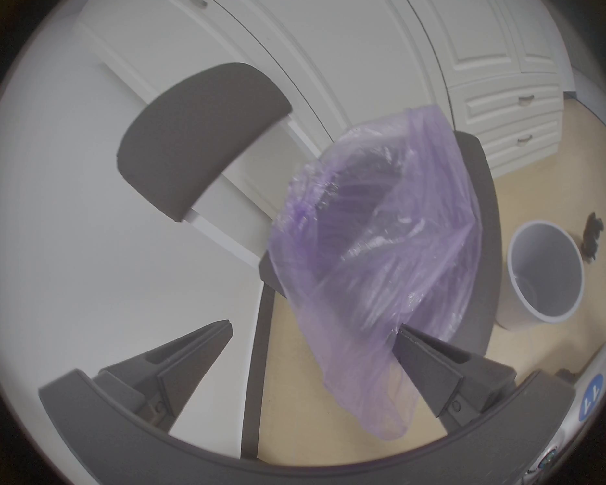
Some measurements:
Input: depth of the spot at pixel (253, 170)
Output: Roughly 567 mm from the viewpoint.
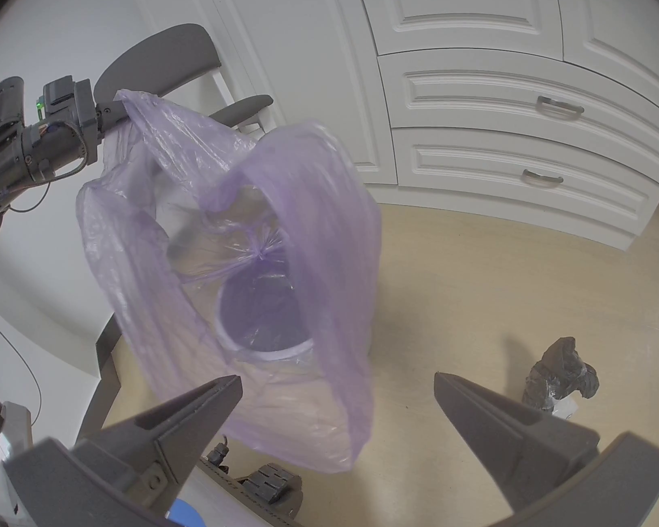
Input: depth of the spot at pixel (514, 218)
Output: Roughly 485 mm from the viewpoint.
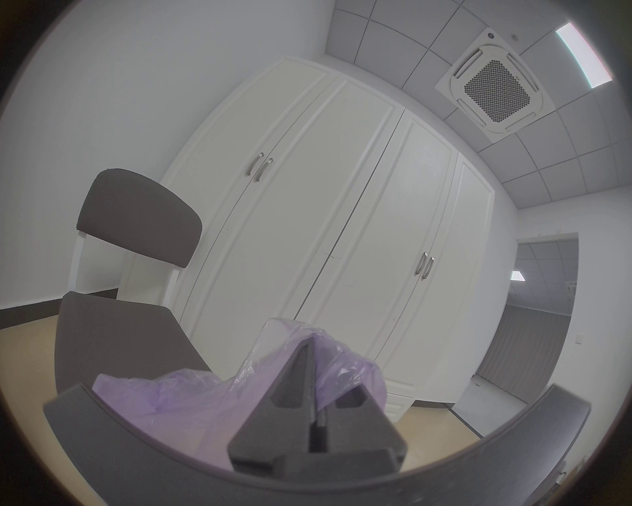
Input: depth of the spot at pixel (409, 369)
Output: Roughly 662 mm from the viewpoint.
